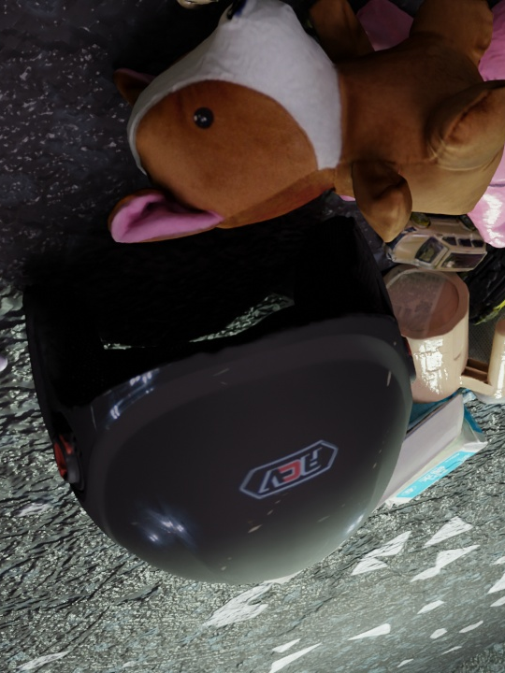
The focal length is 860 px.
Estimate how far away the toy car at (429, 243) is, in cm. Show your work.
Edges: (386, 245), (485, 255)
Actual size ≈ 7.9 cm
Apparent size = √((485 - 386)² + (255 - 245)²) = 100 px
Distance from the camera = focal length × actual size / apparent size = 860 × 7.9 / 100 = 67.9 cm
